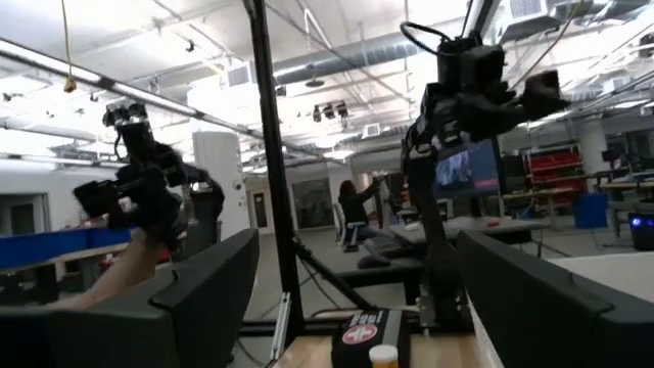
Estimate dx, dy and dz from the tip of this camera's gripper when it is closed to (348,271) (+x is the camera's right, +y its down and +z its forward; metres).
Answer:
(0.066, 0.290, 1.101)

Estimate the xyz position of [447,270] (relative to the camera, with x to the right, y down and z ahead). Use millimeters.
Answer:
(255, 179, 709)

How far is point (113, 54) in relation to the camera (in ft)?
11.90

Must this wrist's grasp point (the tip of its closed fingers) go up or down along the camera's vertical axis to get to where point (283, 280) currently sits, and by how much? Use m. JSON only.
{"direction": "down", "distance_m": 0.217}

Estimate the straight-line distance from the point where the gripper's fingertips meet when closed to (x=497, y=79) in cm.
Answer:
44.6

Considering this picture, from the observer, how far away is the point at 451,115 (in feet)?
1.42

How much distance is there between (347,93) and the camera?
5423 millimetres

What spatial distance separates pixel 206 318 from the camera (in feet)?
0.24

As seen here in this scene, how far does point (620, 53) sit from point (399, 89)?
3.02 metres

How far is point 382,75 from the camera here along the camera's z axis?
508.3 centimetres

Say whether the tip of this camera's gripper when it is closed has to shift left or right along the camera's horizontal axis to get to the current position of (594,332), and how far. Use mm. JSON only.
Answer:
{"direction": "right", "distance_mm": 36}

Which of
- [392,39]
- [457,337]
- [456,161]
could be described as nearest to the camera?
[457,337]

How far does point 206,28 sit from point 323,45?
4.367ft

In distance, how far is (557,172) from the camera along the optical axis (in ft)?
16.91

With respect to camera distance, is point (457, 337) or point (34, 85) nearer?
point (457, 337)

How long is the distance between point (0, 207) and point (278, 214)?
5.72 meters

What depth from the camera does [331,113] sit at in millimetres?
5465

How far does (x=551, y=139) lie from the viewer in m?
5.17

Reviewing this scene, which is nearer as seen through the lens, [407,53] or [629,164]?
[407,53]

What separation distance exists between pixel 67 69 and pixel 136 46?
0.80 metres

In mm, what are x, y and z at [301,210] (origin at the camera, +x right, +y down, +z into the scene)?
(-406, 367, 5200)

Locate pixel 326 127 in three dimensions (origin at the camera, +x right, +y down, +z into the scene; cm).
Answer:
(-2.5, -96.9, 544.3)

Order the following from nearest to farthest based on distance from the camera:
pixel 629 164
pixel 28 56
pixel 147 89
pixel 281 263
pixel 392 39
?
pixel 281 263, pixel 28 56, pixel 392 39, pixel 147 89, pixel 629 164

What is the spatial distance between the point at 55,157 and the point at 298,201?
147.03 inches

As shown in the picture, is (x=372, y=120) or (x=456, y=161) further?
(x=372, y=120)

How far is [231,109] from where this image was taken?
515.2cm

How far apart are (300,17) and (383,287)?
323.5 cm
